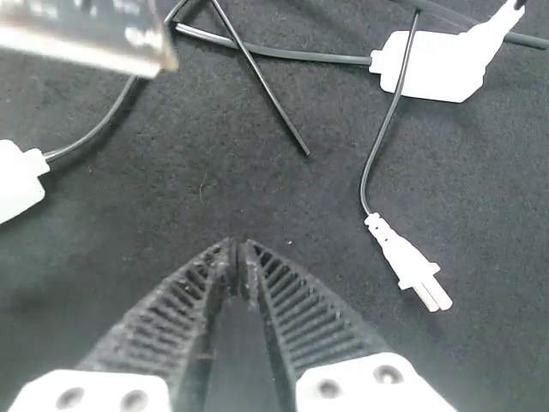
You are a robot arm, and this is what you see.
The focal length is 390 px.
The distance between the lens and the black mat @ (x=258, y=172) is 19.8 centimeters.
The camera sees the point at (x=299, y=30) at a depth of 21.9 centimeters.
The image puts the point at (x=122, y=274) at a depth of 18.1 centimeters.
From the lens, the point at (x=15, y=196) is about 17.3 centimeters away.
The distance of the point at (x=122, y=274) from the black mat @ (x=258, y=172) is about 8.1 centimeters.
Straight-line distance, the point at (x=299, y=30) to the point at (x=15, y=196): 16.6 centimeters.
